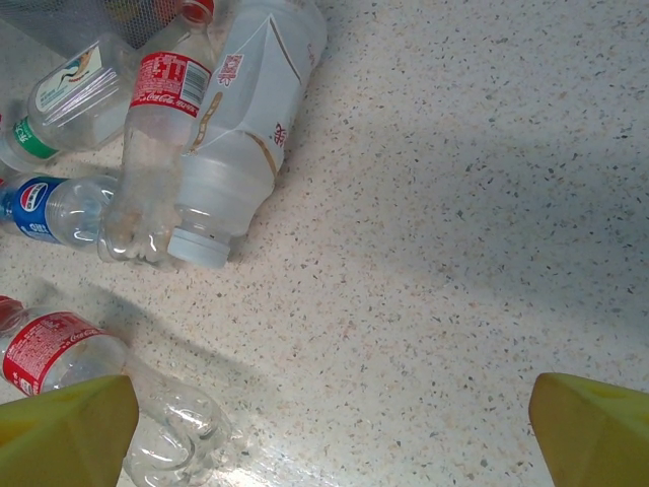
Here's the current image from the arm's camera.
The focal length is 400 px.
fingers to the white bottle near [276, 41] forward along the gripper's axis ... 23 cm.
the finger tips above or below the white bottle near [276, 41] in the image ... Below.
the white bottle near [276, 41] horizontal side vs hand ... Left.
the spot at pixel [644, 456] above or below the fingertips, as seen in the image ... Below.
